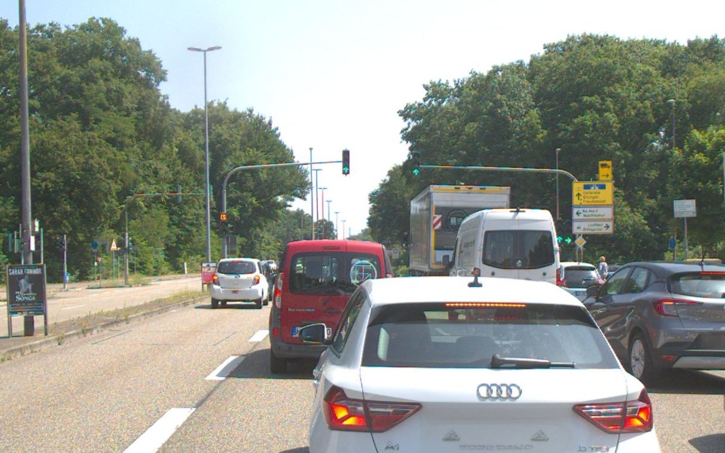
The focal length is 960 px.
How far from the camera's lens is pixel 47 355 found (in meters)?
15.1

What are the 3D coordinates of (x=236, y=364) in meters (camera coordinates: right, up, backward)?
(-1.87, -1.94, -14.19)

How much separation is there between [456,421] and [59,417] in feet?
19.8

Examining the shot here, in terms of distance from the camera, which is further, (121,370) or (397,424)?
(121,370)

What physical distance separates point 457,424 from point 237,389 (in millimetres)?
7506

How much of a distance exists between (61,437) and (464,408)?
5088mm

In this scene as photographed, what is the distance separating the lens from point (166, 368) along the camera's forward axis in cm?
1355

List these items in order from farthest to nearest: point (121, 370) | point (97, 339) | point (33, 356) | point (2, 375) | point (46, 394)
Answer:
point (97, 339) > point (33, 356) > point (121, 370) > point (2, 375) > point (46, 394)

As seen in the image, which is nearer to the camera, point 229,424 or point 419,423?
point 419,423

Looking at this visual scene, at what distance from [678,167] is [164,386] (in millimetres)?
41497

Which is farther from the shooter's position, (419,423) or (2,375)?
(2,375)

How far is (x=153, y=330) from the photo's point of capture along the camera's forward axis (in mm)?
20707

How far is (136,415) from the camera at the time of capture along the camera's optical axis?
30.7ft

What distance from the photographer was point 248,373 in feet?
42.5

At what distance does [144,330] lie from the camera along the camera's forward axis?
2039cm

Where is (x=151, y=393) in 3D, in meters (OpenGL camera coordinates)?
(-2.44, -1.83, -11.07)

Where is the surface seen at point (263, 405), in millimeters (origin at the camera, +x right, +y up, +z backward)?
(-1050, -1804, -10146)

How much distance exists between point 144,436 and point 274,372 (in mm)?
4836

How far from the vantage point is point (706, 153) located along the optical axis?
47.6 meters

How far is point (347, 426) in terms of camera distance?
4.35m

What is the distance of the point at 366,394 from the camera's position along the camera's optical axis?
432 centimetres

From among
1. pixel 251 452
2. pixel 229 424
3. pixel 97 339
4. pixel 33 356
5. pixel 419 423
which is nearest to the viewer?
pixel 419 423

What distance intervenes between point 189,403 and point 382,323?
5955 millimetres
